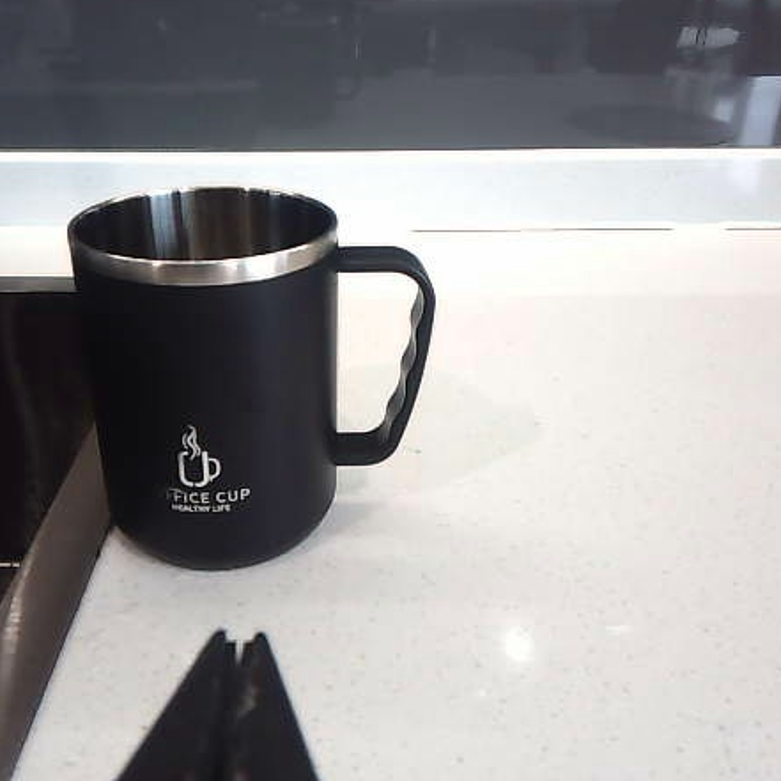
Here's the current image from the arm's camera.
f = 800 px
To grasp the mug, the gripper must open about 10.8 centimeters.
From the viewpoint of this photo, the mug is 21.8 centimeters away.
